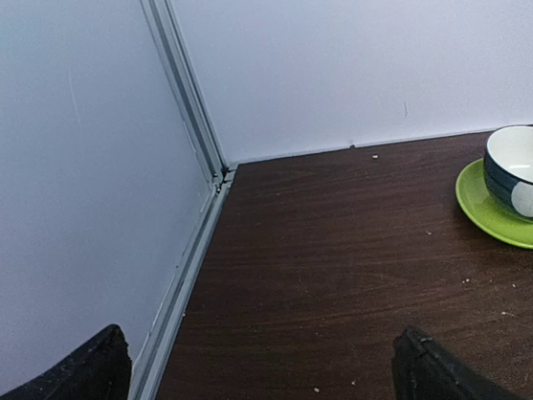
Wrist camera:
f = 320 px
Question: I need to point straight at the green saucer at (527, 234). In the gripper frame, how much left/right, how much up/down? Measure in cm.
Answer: 24.7cm to the right and 5.0cm down

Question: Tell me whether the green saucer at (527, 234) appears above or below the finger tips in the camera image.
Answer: above

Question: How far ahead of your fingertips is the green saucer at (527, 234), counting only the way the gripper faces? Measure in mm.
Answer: roughly 122mm

